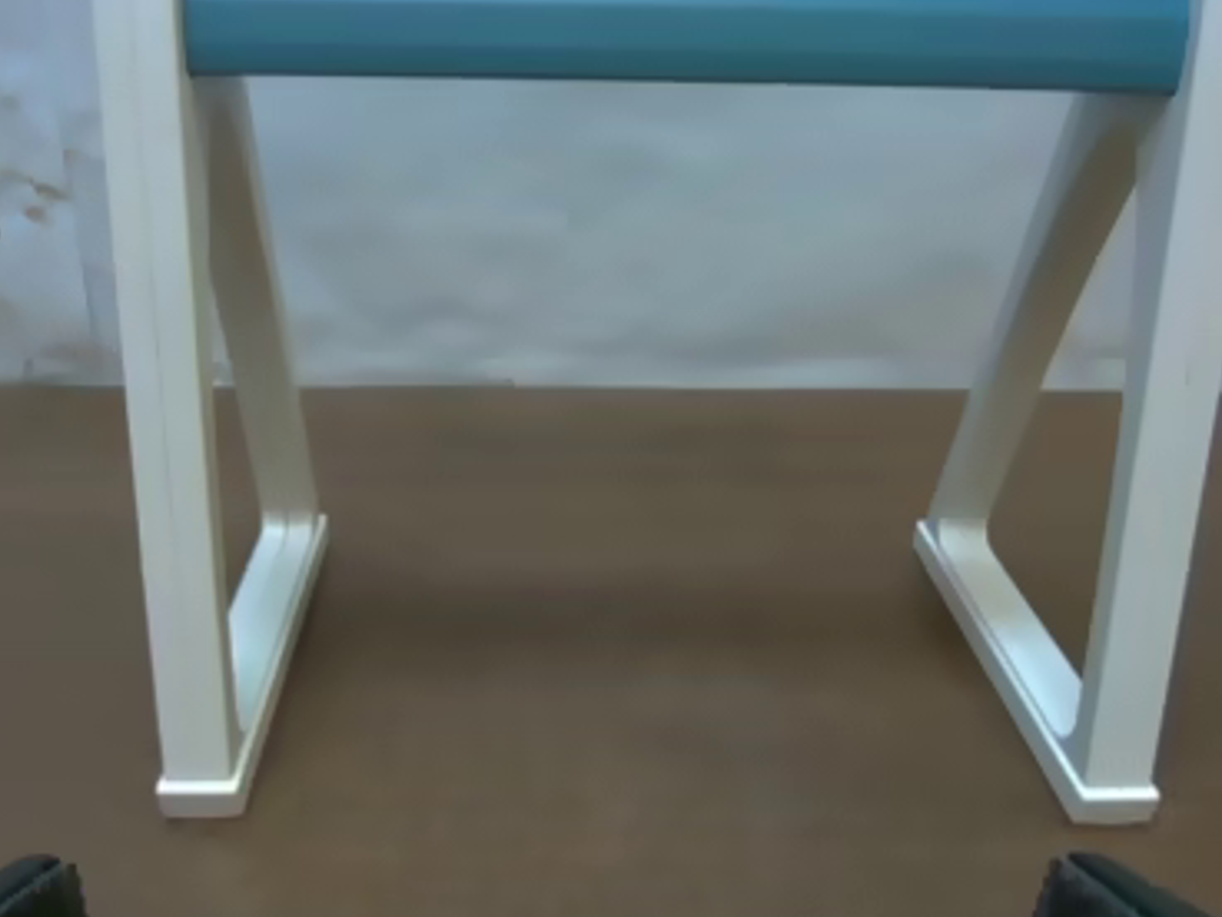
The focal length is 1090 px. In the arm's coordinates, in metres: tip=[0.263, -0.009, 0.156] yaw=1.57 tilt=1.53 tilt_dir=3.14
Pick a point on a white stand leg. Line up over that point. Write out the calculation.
White stand leg: pixel (1180, 141)
Where the gripper would land: below the image
Gap right in the image ≈ 0.153 m
Gap up in the image ≈ 0.220 m
Image right, in the arm's axes = (cos(yaw), sin(yaw)) = (cos(1.57), sin(1.57)) = (0.001, 1.000)
Image up, in the arm's axes = (-sin(yaw), cos(yaw)) = (-1.000, 0.001)
Move = gap right × image right + gap up × image up = 0.153 × (0.001, 1.000) + 0.220 × (-1.000, 0.001) = (-0.220, 0.153) m
New position = tip + move = (0.263, -0.009) + (-0.220, 0.153) = (0.043, 0.144) m
Length of the move = √((-0.220)² + 0.153²) = 0.268 m
Already lined up (within 0.02 m)? 0.268 ≥ 0.02, so no
